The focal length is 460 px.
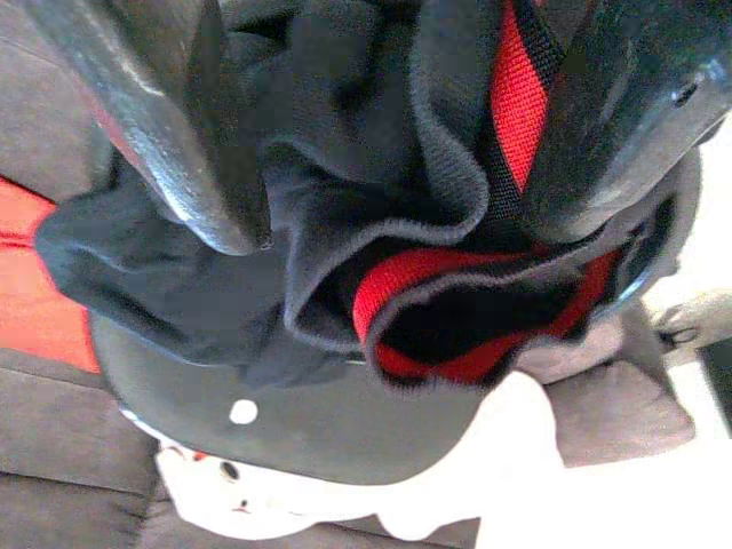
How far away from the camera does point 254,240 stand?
9.2 centimetres

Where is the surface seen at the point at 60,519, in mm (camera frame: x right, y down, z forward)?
(-558, 431, 813)

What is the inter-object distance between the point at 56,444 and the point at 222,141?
0.976 m

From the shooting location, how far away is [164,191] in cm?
6.8

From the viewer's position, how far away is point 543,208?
0.294 ft

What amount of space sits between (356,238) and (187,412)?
33.9 cm

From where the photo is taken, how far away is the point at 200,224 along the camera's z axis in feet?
0.257

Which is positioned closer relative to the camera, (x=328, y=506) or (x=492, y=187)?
(x=492, y=187)

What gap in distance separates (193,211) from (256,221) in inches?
0.76

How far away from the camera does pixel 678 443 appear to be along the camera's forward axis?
2.728ft

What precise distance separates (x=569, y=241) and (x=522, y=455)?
876mm

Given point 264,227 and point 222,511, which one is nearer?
point 264,227

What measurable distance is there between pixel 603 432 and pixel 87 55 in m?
0.978

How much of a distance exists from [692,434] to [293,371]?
84.6cm

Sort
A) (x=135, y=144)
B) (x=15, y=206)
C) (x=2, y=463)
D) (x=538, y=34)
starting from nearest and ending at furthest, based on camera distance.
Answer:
(x=135, y=144)
(x=538, y=34)
(x=15, y=206)
(x=2, y=463)

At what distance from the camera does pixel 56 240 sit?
0.723 feet

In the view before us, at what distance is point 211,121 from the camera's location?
0.209 ft

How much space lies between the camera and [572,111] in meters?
0.076

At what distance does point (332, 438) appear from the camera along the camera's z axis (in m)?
0.436

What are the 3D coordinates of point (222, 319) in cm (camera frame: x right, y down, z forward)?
(-9.5, 2.4, 29.8)

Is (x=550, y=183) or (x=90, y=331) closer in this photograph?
(x=550, y=183)

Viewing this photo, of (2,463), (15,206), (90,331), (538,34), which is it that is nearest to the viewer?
(538,34)

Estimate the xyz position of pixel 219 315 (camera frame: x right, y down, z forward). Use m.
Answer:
(-0.097, 0.021, 0.295)
